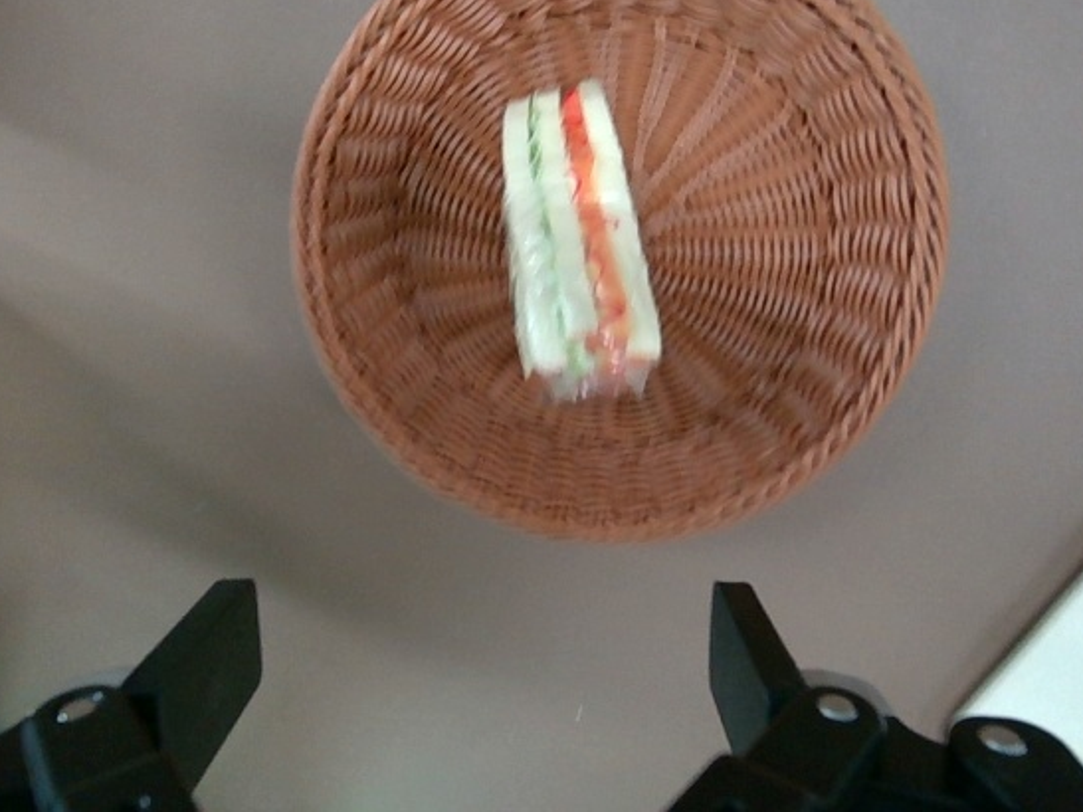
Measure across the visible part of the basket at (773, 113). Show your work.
Real span ≈ 28.6 cm
Edge pixels: (294, 217), (945, 217)
Apparent span = 945 − 294 = 651 px
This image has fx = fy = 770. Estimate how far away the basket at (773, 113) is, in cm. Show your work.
Distance = focal length × real span / apparent span = 770 × 28.6 / 651 = 33.8 cm
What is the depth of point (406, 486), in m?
0.456
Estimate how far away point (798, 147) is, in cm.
36.2
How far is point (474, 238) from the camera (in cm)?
38.7
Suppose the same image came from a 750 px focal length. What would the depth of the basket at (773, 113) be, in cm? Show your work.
Distance = focal length × real span / apparent span = 750 × 28.6 / 651 = 32.9 cm
